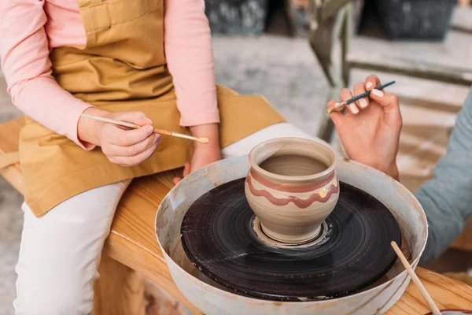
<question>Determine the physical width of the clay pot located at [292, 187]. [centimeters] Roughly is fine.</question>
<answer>12 centimeters</answer>
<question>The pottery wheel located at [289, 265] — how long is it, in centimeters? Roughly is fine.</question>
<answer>27 centimeters</answer>
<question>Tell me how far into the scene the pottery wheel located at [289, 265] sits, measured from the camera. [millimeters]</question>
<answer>903 millimeters</answer>
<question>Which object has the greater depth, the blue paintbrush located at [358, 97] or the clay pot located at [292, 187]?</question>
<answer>the blue paintbrush</answer>
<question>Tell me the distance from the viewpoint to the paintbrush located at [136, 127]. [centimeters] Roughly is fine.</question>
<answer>103 centimeters</answer>
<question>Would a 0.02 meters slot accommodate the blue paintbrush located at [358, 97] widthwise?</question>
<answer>yep</answer>
